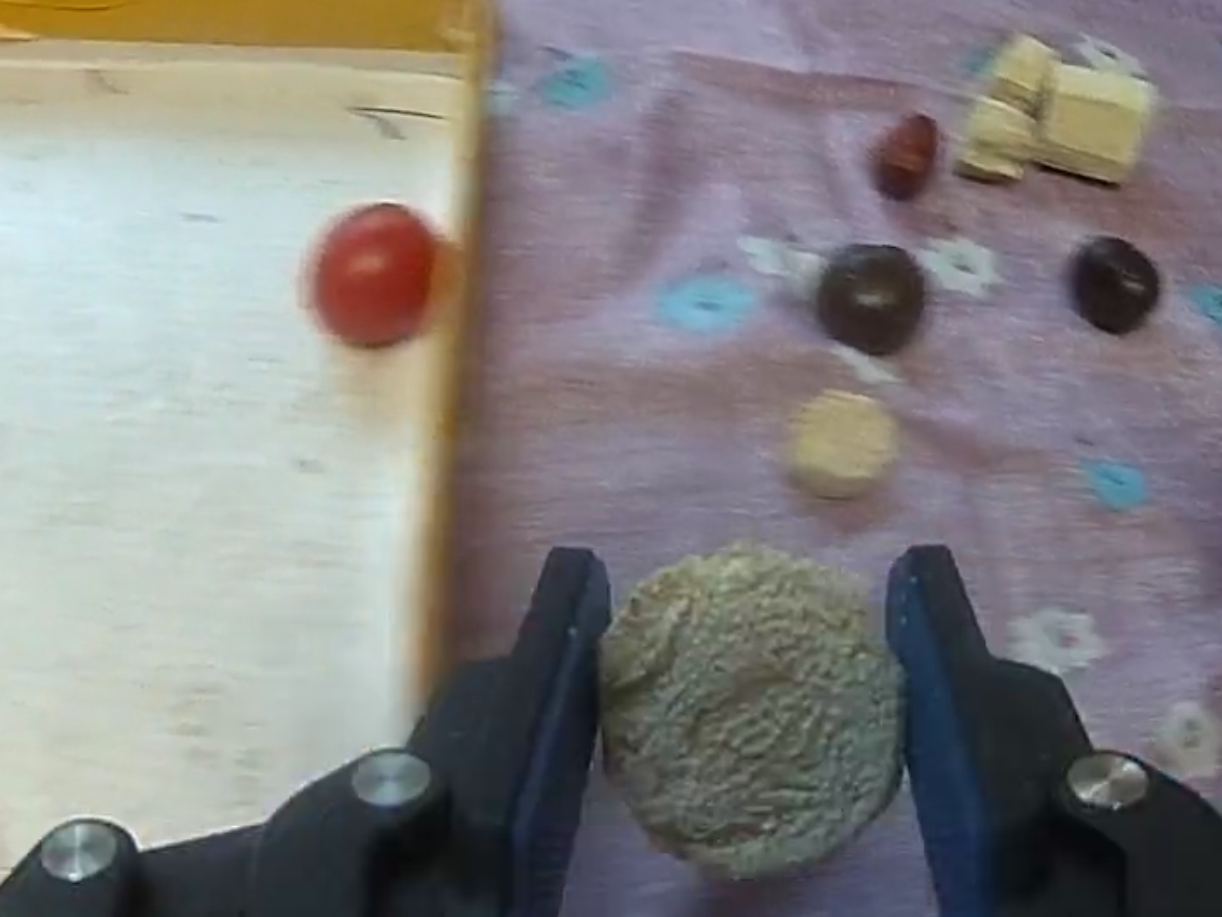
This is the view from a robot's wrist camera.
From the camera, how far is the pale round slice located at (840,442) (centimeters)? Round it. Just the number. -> 22
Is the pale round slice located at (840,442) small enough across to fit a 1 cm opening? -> Nope
